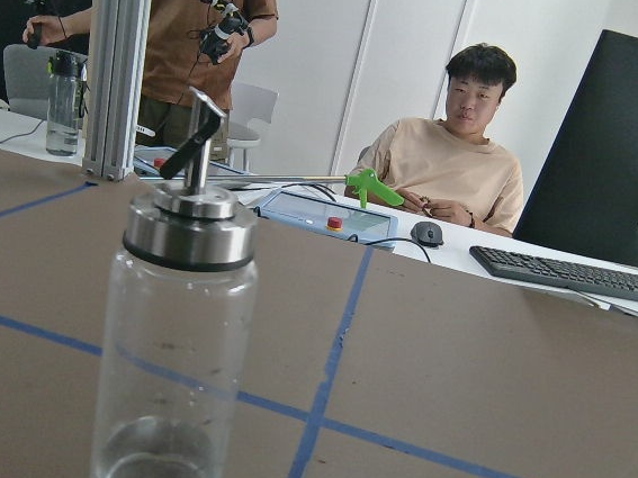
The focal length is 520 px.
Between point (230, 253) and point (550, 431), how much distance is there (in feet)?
1.111

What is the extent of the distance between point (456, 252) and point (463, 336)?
0.649 metres

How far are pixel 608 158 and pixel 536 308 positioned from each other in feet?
0.888

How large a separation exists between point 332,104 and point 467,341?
220.6 cm

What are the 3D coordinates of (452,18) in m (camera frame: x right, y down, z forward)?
(0.621, -1.024, 2.408)

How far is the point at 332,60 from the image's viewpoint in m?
2.531

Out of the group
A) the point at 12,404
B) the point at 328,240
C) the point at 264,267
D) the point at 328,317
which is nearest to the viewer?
the point at 12,404

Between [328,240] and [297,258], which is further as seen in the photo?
[328,240]

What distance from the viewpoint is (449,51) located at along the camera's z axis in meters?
2.448

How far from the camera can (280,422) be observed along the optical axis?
352 millimetres

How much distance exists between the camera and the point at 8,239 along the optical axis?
20.35 inches

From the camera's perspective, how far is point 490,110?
1686 mm

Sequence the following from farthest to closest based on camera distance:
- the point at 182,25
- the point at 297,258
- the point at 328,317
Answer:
the point at 182,25, the point at 297,258, the point at 328,317

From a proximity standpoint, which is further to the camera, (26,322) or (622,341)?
(622,341)

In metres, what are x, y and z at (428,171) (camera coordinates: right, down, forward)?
(0.356, -0.221, 1.704)

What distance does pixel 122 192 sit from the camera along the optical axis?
0.721m

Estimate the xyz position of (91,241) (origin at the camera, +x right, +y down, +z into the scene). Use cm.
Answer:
(-24.4, 0.2, 55.5)

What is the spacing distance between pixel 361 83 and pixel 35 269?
226.8 cm

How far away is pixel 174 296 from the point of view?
0.629 feet

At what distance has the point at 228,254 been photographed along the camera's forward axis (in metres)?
0.197

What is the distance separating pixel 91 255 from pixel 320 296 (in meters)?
0.237

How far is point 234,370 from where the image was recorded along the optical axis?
21.8cm

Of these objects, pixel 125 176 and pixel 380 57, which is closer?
pixel 125 176
